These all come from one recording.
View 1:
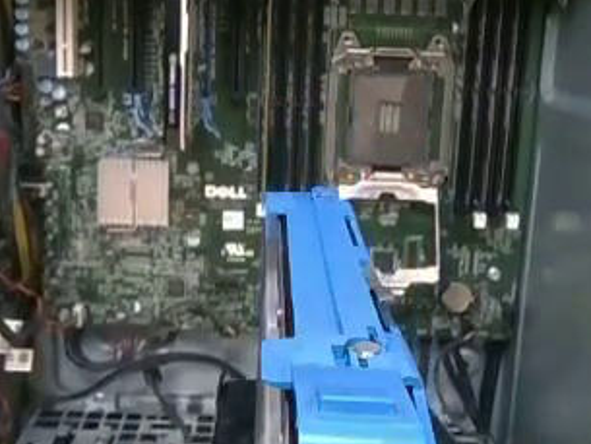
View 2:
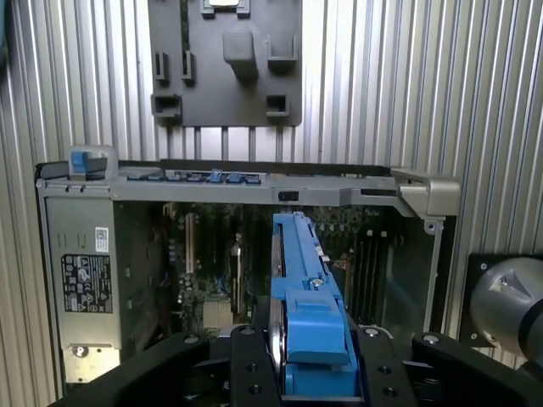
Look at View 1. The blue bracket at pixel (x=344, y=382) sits 4.6 in from the camera.
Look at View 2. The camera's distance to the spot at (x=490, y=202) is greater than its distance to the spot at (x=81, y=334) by 6.0 in.
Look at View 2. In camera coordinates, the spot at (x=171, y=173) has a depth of 18.4 in.
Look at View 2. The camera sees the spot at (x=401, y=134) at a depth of 19.1 in.
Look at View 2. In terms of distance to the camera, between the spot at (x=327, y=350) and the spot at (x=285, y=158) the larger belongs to the spot at (x=285, y=158).
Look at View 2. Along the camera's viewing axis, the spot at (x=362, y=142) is 19.2 in out.
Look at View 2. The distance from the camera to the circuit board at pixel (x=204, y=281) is 19.9 in.
